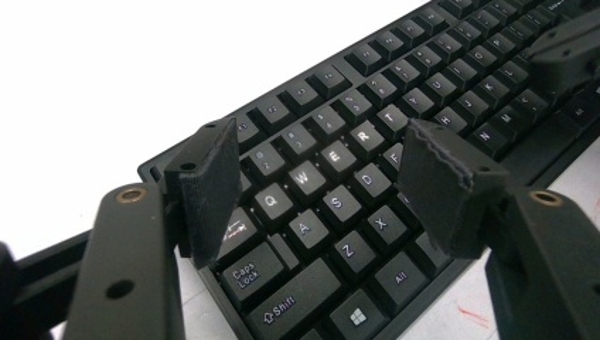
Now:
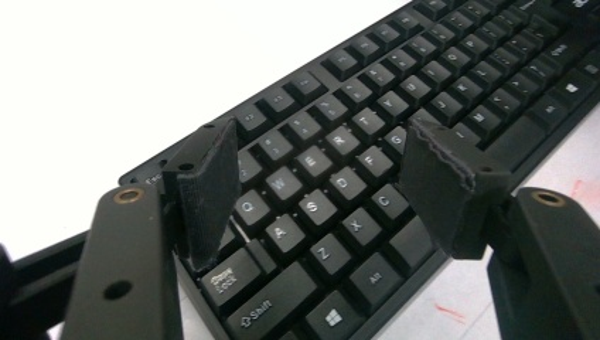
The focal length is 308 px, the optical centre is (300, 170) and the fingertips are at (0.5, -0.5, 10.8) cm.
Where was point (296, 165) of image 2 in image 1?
[320, 159]
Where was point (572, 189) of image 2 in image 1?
out of view
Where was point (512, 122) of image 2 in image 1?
[540, 124]
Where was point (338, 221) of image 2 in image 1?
[363, 218]
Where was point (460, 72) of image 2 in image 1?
[487, 71]
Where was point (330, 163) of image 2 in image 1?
[354, 159]
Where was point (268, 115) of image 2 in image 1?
[290, 108]
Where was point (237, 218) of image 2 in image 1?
[258, 212]
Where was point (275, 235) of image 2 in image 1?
[298, 231]
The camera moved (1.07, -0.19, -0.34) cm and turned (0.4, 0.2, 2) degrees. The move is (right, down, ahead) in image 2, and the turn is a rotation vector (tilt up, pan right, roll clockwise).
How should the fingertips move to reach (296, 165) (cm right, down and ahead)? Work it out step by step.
Match in image 1: (320, 159)
Lens distortion: small
With the camera's turn undone = (320, 159) rotated by (-0.4, -0.2, -2) degrees = (319, 160)
Shift in x = 319 − 296 = 23 px
Pixels from centre = 319 − 300 = 19 px
Depth = (focal length × move right − pixels from centre × move ahead) / shift = (308 × 1.07 − 19 × (-0.34)) / 23 = (329.56 − (-6.46)) / 23 = 336.02 / 23 = 14.6 cm
Right of the camera = (x − centre x) × depth / focal length = (296 − 300) × 14.6 / 308 = -0.2 cm
Down from the camera = (y − centre y) × depth / focal length = (165 − 170) × 14.6 / 308 = -0.2 cm
From the fingertips = (right, down, depth) − fingertips = (-0.2, -0.2, 14.6) − (0.5, -0.5, 10.8) = (-0.7, 0.3, 3.8) cm
Between the fingers? no
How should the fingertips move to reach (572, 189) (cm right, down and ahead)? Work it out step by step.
Match in image 1: out of view, so can't triangulate
Depth ≈ 16.9 cm
Right of the camera ≈ 15.1 cm
Down from the camera ≈ 1.1 cm
From the fingertips = (right, down, depth) − fingertips = (15.1, 1.1, 16.9) − (0.5, -0.5, 10.8) = (14.6, 1.6, 6.1) cm
Between the fingers? no
